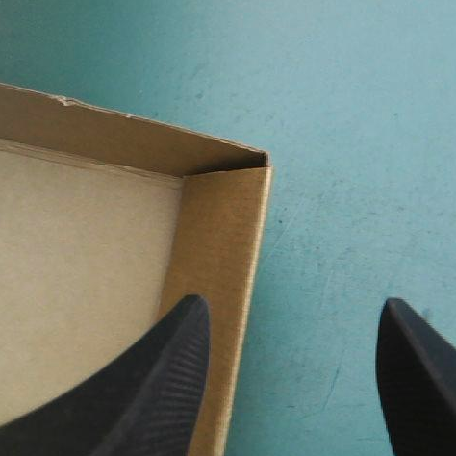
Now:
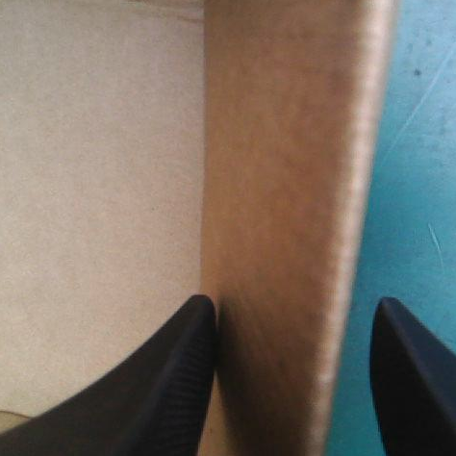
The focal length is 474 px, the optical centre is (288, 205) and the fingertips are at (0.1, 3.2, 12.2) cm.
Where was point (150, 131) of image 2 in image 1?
[142, 240]
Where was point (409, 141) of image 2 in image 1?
[277, 253]
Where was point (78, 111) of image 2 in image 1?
[102, 227]
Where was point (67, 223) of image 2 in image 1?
[79, 292]
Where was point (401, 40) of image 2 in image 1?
[273, 208]
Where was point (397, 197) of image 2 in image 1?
[272, 281]
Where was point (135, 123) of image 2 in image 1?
[134, 236]
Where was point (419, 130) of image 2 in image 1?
[282, 248]
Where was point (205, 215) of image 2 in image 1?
[165, 288]
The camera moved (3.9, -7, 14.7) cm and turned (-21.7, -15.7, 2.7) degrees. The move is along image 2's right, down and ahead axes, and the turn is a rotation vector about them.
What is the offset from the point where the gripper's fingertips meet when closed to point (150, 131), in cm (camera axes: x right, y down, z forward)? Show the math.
Match in image 1: (142, 240)
Lens distortion: small
With the camera's turn undone = (142, 240) rotated by (21.7, 15.7, -2.7) degrees = (272, 61)
Parallax in x = 272 − 150 = 122 px
Pixels from centre = 272 − 288 = -16 px
Depth = (focal length × move right − pixels from centre × move ahead) ÷ parallax = (474 × 3.9 − (-16) × 14.7) ÷ 122 = (1848.6 − (-235.2)) ÷ 122 = 2083.8 ÷ 122 = 17.1 cm
Right of the camera = (x − centre x) × depth ÷ focal length = (150 − 288) × 17.1 ÷ 474 = -5.0 cm
Down from the camera = (y − centre y) × depth ÷ focal length = (131 − 205) × 17.1 ÷ 474 = -2.7 cm
Offset = (right, down, depth) − fingertips = (-5.0, -2.7, 17.1) − (0.1, 3.2, 12.2) = (-5.1, -5.9, 4.9) cm
Between the fingers? no
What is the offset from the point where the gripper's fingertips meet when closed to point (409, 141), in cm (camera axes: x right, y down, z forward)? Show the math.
Match in image 1: (277, 253)
Lens distortion: small
With the camera's turn undone = (277, 253) rotated by (21.7, 15.7, -2.7) degrees = (411, 64)
Parallax in y = 64 − 141 = -77 px
Pixels from centre = 64 − 205 = -141 px
Depth = (focal length × move down − pixels from centre × move ahead) ÷ parallax = (474 × (-7) − (-141) × 14.7) ÷ (-77) = (-3318 − (-2072.7)) ÷ (-77) = -1245.3 ÷ (-77) = 16.2 cm
Right of the camera = (x − centre x) × depth ÷ focal length = (409 − 288) × 16.2 ÷ 474 = 4.1 cm
Down from the camera = (y − centre y) × depth ÷ focal length = (141 − 205) × 16.2 ÷ 474 = -2.2 cm
Offset = (right, down, depth) − fingertips = (4.1, -2.2, 16.2) − (0.1, 3.2, 12.2) = (4.0, -5.4, 4.0) cm
Between the fingers? no
